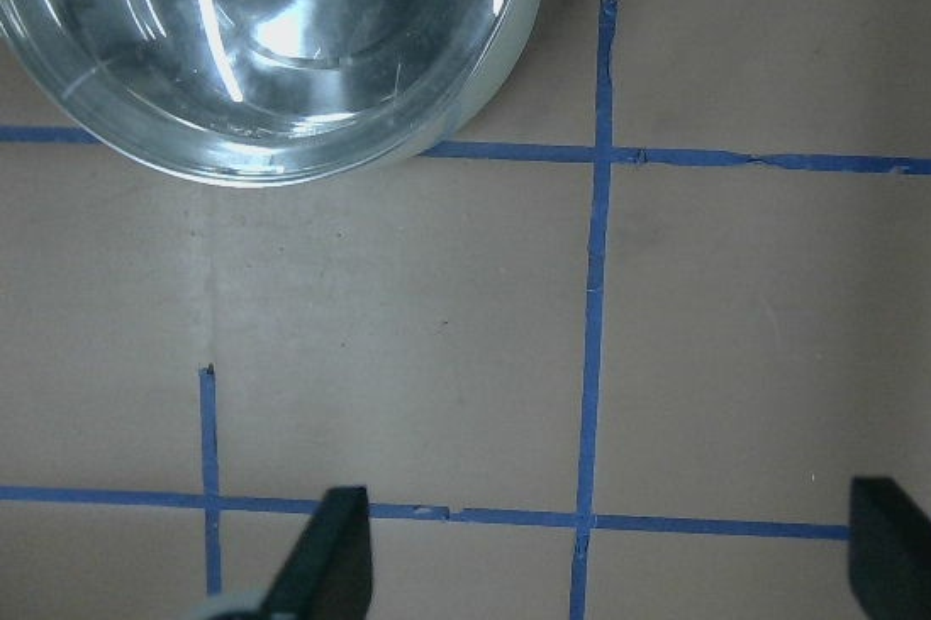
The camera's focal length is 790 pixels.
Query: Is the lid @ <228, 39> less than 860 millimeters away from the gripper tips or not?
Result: Yes.
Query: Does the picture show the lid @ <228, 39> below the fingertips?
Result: No.
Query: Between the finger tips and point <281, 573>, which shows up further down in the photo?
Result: Point <281, 573>.
